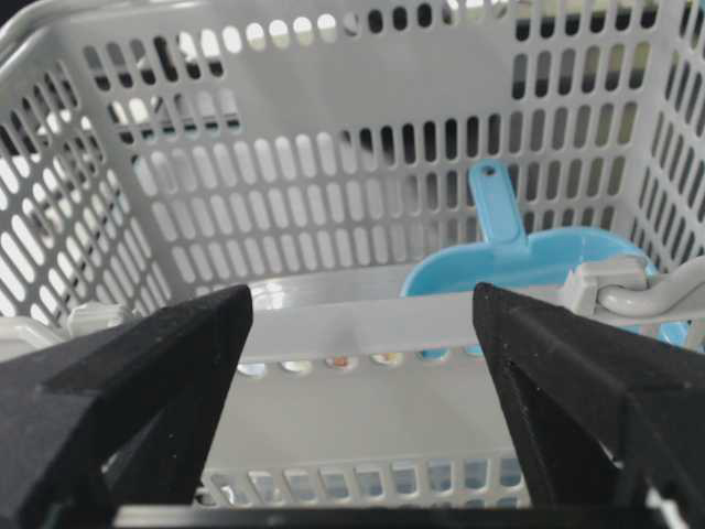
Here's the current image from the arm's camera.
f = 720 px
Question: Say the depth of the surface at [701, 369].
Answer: about 3.7 inches

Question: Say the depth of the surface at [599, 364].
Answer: about 3.8 inches

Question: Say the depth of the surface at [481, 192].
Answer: about 16.6 inches

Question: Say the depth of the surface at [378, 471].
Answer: about 11.4 inches

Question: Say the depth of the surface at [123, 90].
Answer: about 17.6 inches

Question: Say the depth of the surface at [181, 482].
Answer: about 4.7 inches

